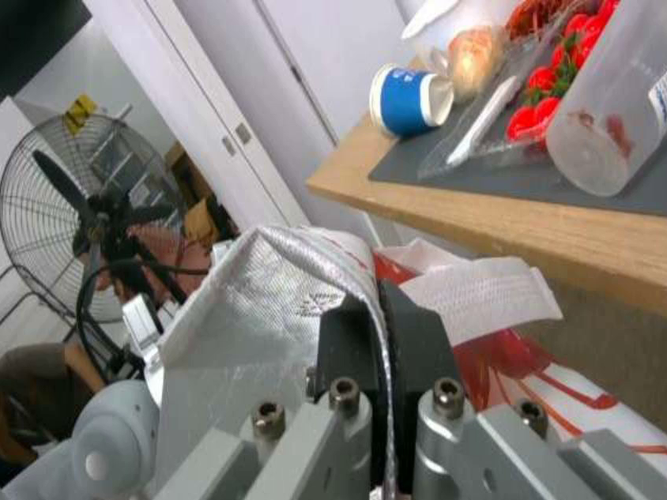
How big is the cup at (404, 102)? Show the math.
Physical span: about 12.3 cm
Edge pixels: (370, 96), (450, 112)
Span in pixels = sqrt((450 - 370)^2 + (112 - 96)^2) = 82 px
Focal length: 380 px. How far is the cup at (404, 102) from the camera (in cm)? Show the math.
Distance = focal length * physical span / span in pixels = 380 * 12.3 / 82 = 57.0 cm
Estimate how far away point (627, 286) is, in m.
0.223
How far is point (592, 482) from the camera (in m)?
0.073
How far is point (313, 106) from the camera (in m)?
1.296
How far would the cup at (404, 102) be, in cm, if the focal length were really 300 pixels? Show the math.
Distance = focal length * physical span / span in pixels = 300 * 12.3 / 82 = 45.0 cm
